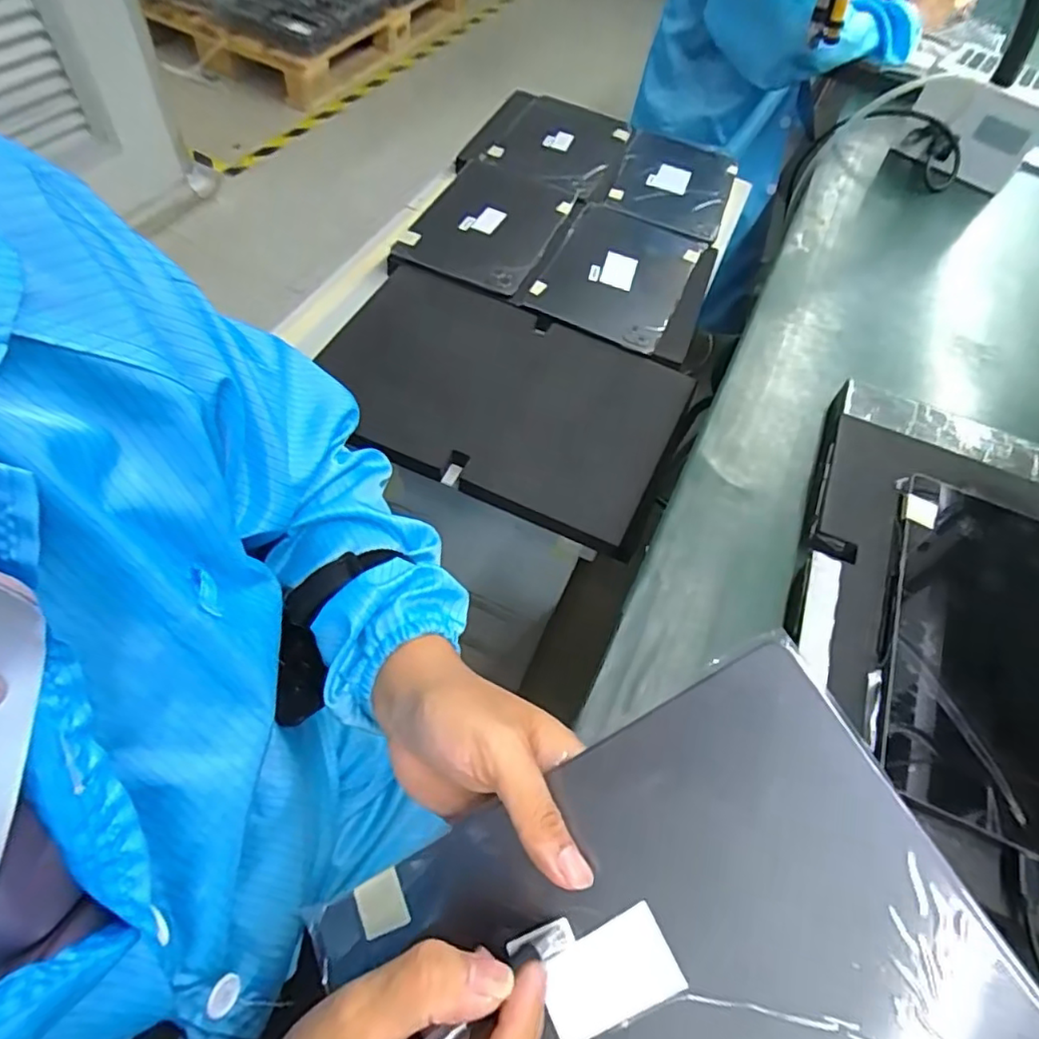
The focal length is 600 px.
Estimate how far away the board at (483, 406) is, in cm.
66.9
